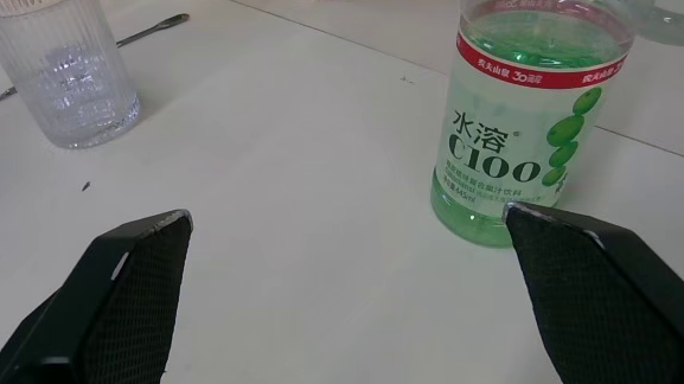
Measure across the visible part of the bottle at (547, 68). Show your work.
Real span ≈ 5.8 cm
Edges: (460, 27), (604, 96)
Span in pixels = √((604 - 460)² + (96 - 27)²) = 160 px
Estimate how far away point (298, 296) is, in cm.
21.8
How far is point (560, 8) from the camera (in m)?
0.151
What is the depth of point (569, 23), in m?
0.151
